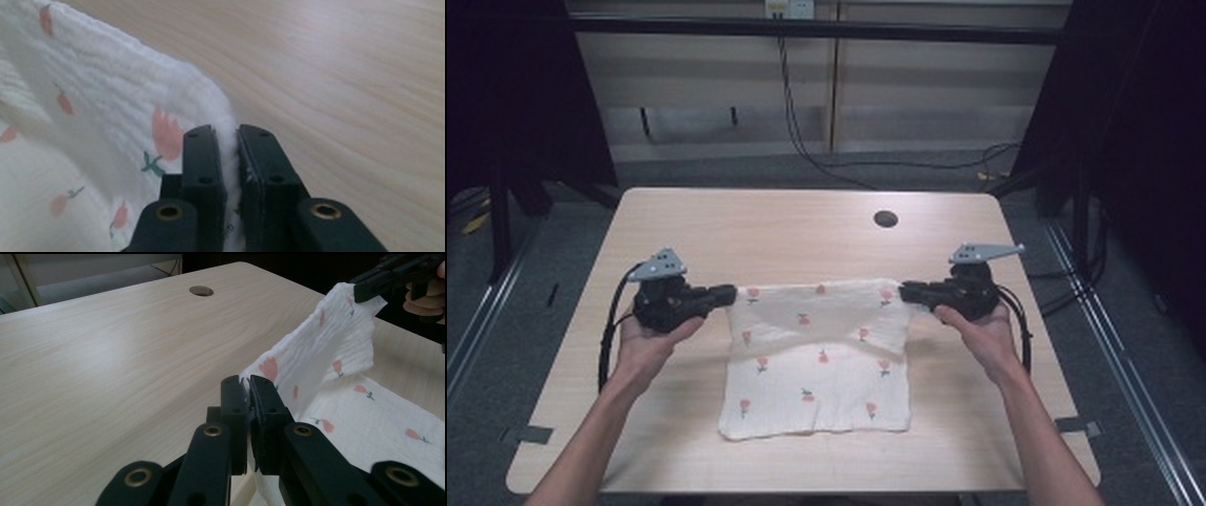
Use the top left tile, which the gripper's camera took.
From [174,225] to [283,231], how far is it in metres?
0.026

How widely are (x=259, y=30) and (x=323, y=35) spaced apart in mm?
56

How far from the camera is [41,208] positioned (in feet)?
0.736

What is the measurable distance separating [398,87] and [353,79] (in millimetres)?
29

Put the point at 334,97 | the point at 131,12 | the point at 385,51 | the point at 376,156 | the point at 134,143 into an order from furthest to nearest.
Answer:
the point at 131,12, the point at 385,51, the point at 334,97, the point at 376,156, the point at 134,143

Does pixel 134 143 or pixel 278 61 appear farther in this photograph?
pixel 278 61

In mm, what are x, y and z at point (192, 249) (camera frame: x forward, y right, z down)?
(59, -5, 21)

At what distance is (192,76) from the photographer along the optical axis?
13.6 centimetres

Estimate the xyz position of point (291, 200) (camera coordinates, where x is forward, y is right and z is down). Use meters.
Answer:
(0.079, 0.015, 0.016)

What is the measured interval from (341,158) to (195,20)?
0.681 feet

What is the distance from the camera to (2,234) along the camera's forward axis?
0.215m

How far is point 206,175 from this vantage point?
8.1 cm

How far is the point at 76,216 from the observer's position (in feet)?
0.707

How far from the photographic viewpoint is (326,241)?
0.062 meters

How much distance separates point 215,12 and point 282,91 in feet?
0.449

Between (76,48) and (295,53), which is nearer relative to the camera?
(76,48)

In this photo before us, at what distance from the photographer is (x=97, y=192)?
22.3 cm

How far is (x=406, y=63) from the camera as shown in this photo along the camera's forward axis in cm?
26.9

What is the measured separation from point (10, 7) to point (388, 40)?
0.273 m

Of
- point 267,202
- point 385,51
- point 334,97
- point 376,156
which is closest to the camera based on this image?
point 267,202

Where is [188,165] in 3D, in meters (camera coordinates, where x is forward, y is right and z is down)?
(0.085, -0.008, 0.010)

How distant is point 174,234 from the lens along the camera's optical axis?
2.49 inches

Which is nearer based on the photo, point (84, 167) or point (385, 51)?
point (84, 167)
